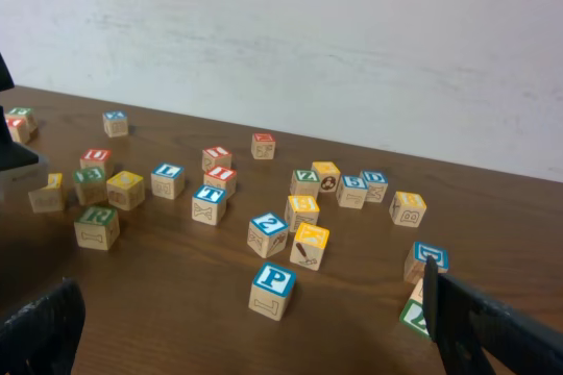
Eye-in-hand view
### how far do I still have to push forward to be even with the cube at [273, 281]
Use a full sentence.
The along-axis distance from the fingertips to the cube at [273, 281] works out to 0.147 m.

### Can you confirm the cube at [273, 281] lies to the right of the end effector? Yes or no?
yes

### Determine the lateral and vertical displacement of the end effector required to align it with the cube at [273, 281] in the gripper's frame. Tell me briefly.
Move the gripper 0.017 m right and 0.115 m down.

